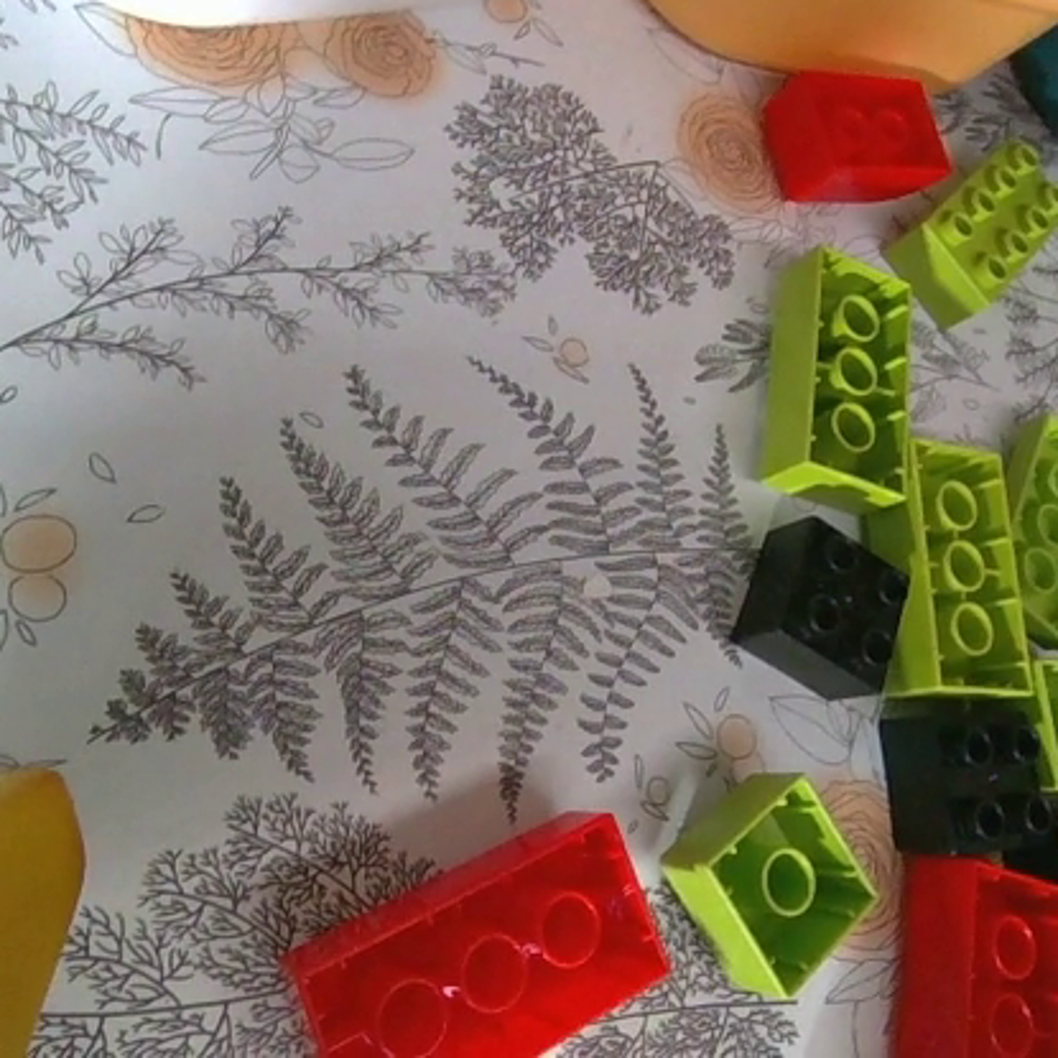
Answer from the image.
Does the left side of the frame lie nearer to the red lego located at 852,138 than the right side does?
No
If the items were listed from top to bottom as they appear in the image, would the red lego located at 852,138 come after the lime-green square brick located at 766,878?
No
